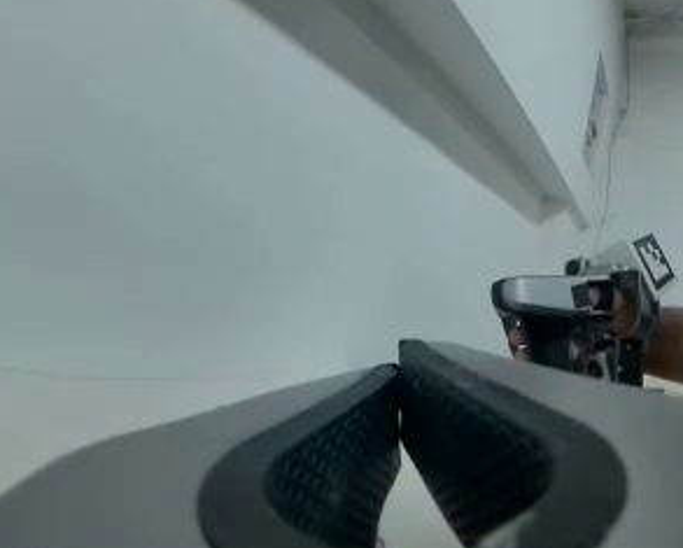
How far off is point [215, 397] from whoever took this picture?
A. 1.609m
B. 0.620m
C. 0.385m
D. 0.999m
B.
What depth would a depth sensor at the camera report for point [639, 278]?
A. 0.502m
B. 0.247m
B.
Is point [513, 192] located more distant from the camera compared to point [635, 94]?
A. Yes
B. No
B.
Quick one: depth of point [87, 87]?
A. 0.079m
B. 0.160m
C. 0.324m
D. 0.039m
C.
